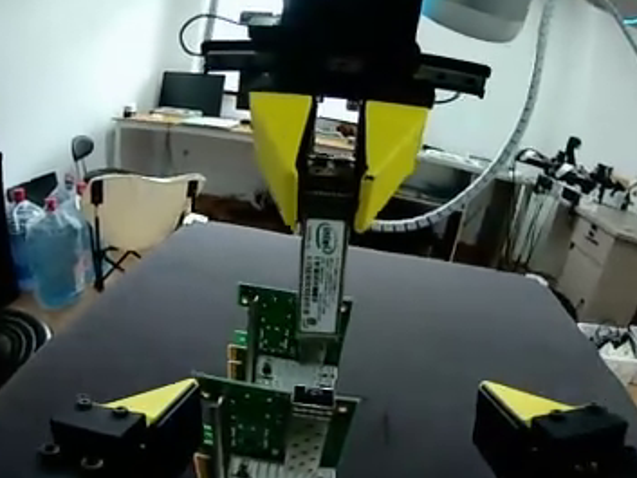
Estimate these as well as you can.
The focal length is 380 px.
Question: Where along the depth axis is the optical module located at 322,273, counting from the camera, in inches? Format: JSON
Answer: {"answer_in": 5.3}

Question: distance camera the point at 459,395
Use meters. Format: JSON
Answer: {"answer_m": 0.345}

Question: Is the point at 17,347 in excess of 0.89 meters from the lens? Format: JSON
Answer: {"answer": false}

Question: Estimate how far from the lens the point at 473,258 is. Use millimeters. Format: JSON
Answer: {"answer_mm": 2930}

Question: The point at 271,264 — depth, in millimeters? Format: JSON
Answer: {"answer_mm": 565}

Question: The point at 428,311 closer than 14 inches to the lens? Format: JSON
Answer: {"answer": false}

